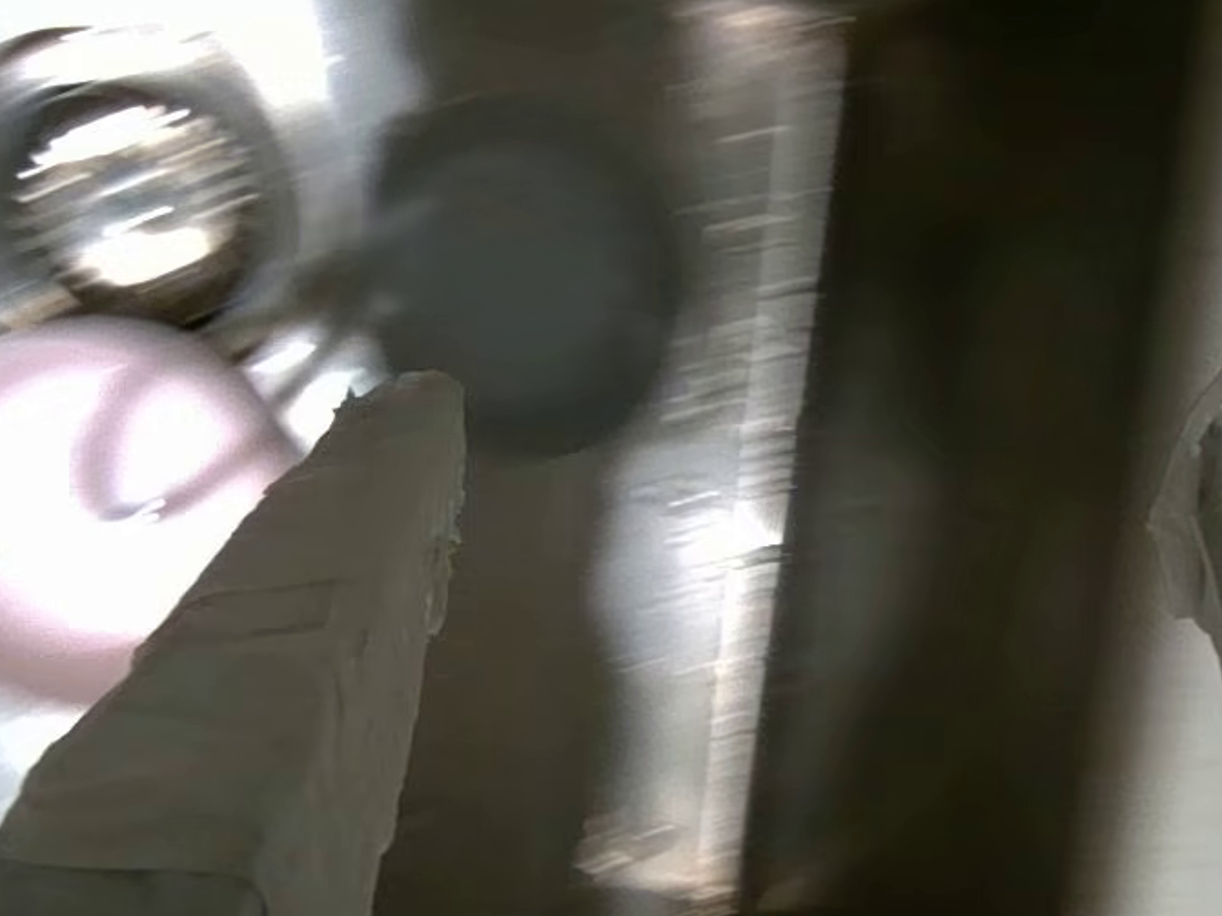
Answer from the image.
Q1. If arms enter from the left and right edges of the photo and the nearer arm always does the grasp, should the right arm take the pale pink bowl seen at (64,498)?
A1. no

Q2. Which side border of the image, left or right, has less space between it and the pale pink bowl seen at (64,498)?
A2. left

